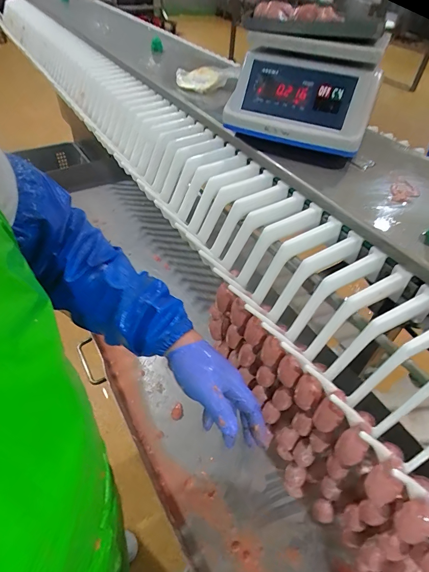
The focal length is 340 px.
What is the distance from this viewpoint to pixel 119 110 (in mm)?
784

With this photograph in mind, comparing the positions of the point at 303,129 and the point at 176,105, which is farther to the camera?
the point at 176,105

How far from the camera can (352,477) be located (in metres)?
0.44

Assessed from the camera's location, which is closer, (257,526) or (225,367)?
(225,367)

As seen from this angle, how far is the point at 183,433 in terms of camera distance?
66.5 cm

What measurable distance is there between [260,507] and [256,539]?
0.05 meters

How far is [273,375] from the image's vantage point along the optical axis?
492mm

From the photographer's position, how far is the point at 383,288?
41.1 centimetres

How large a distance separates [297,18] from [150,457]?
0.78 m

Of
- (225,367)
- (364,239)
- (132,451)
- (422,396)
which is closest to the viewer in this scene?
(422,396)

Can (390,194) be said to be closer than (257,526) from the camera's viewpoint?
Yes

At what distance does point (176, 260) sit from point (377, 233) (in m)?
0.65

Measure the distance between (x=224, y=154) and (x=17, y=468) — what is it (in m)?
0.55

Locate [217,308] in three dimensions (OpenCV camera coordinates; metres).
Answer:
(0.005, 0.038, 0.565)

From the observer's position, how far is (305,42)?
1.622ft

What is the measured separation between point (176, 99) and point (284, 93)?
1.035 feet

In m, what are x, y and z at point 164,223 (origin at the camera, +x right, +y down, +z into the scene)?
(-0.159, -0.200, 1.095)

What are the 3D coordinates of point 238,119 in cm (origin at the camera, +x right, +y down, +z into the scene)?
(4.0, -27.3, 56.2)

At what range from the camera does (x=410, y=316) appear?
38.8 cm

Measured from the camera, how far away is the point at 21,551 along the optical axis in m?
0.22

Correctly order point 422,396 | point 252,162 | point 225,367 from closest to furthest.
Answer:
point 422,396 < point 225,367 < point 252,162

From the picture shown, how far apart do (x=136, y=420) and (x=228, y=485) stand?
0.21m

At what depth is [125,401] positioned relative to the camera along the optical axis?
69.4 cm
